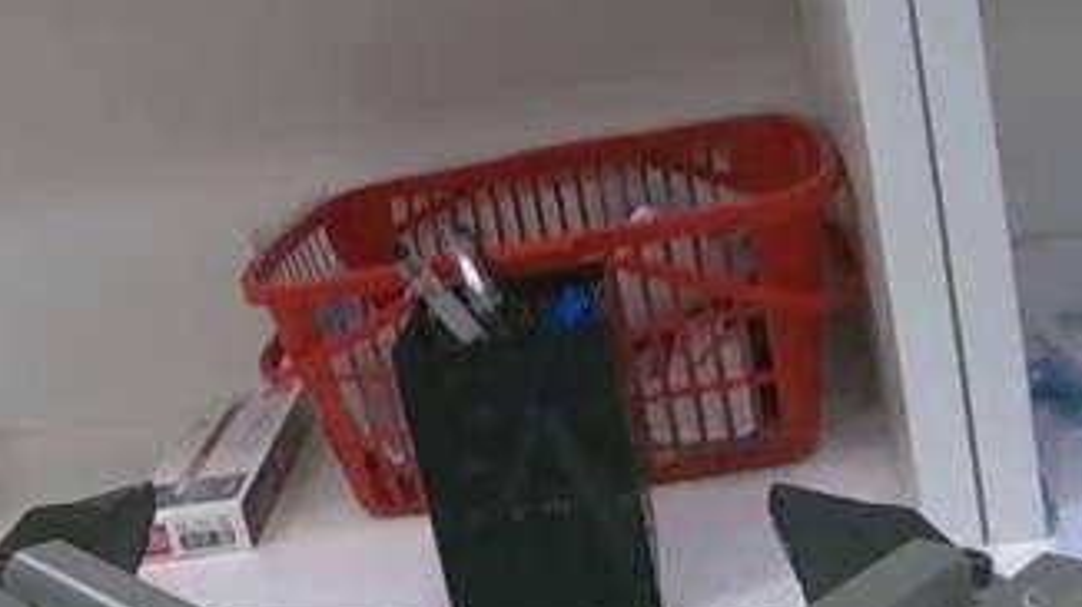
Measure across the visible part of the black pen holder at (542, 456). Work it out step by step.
Actual span ≈ 6.8 cm
Opposite edges: (425, 478), (630, 441)
Span in the image = √((630 − 425)² + (478 − 441)²) = 208 px
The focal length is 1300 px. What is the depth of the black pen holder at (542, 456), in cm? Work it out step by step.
Distance from the camera = focal length × actual span / span in the image = 1300 × 6.8 / 208 = 42.5 cm
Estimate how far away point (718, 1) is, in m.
0.628
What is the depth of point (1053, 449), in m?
0.436
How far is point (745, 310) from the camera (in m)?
0.481
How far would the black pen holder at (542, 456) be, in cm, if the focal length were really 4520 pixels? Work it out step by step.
Distance from the camera = focal length × actual span / span in the image = 4520 × 6.8 / 208 = 147.8 cm
